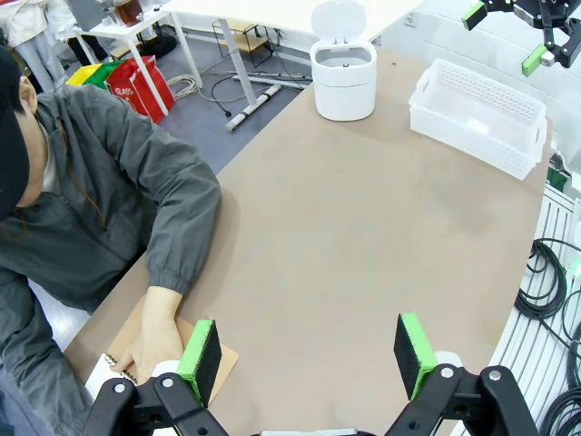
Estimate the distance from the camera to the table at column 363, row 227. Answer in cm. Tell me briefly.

I'd estimate 54.4 centimeters.

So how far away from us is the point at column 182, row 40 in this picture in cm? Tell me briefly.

Around 202.4 centimeters.

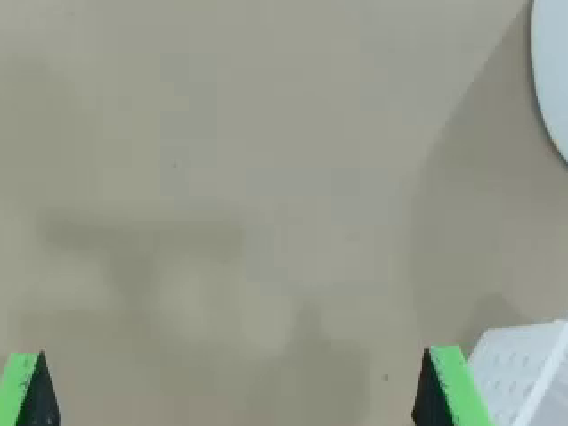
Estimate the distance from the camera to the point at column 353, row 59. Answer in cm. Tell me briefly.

I'd estimate 28.4 centimeters.

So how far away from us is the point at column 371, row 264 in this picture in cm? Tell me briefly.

Around 27.6 centimeters.

